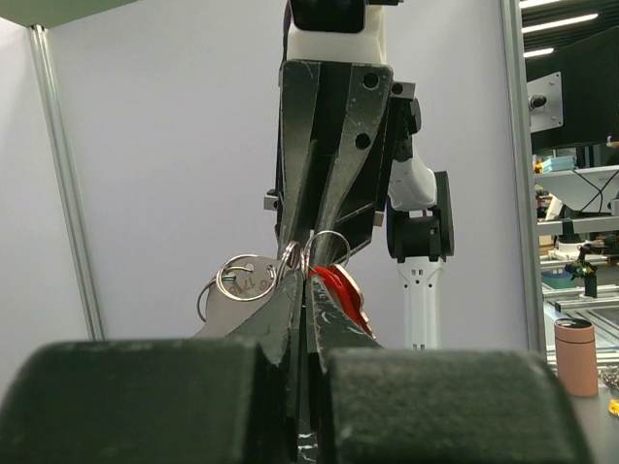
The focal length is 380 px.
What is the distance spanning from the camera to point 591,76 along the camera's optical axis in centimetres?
78.3

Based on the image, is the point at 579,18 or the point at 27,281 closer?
the point at 27,281

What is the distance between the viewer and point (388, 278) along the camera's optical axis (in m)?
0.83

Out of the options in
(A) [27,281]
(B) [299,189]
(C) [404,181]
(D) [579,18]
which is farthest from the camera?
(D) [579,18]

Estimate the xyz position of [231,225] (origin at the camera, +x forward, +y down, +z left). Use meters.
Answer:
(0.872, -0.014, 0.178)

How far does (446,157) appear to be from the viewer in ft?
2.54

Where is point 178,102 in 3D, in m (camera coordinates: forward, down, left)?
(0.861, -0.295, 0.298)

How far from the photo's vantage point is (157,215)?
901 mm

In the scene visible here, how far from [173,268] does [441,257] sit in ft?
2.09

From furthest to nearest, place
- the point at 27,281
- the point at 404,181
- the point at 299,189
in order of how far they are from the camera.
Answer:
the point at 27,281, the point at 404,181, the point at 299,189

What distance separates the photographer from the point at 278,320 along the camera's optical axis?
91mm

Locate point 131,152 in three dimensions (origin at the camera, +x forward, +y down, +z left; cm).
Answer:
(89.3, -18.7, 42.0)

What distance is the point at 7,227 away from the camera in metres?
0.78

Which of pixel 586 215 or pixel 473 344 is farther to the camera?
pixel 586 215

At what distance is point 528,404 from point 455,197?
80.8cm

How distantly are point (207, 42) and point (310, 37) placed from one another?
2.405ft

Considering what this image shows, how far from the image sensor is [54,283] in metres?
0.87

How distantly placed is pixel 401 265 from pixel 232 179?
468 mm

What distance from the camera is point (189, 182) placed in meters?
0.88

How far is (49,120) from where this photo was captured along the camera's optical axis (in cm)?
89.0

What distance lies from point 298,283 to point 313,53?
0.14 m

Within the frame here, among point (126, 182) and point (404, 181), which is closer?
point (404, 181)

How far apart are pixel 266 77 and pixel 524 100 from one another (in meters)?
0.52
